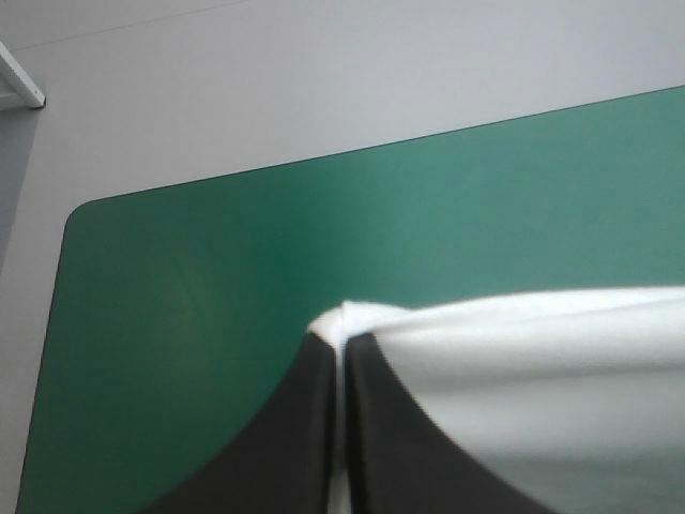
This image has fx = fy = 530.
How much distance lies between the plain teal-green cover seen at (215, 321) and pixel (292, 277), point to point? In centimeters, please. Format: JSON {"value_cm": 9}
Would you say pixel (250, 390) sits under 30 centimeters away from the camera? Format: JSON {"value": false}
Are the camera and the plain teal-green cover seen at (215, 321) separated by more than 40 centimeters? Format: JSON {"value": true}
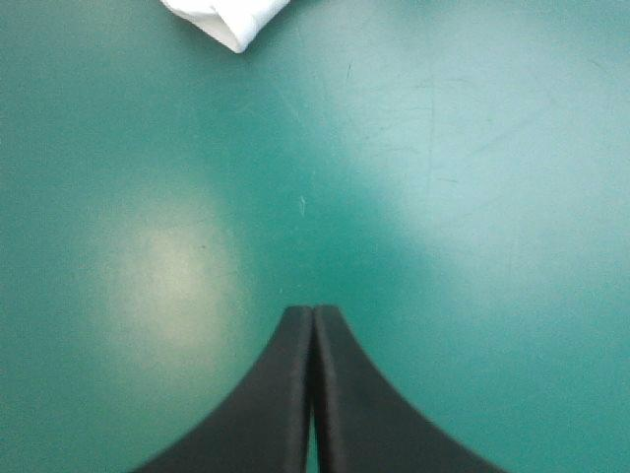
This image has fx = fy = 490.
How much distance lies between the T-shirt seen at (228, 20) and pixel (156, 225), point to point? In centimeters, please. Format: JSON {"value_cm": 11}
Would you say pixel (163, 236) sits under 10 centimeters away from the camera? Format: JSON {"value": false}
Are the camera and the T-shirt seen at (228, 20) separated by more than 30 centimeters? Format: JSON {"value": false}
